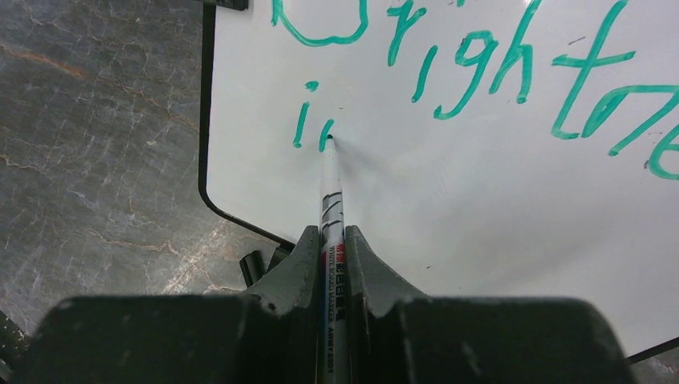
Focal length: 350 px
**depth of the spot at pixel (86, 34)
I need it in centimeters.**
That's 28.3 cm.

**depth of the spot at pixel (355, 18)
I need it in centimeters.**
That's 14.2 cm.

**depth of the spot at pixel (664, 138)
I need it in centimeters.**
That's 13.7 cm.

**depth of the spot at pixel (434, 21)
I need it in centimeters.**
That's 13.5 cm.

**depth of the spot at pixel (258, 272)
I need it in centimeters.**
That's 25.0 cm.

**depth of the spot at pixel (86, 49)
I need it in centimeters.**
That's 28.2 cm.

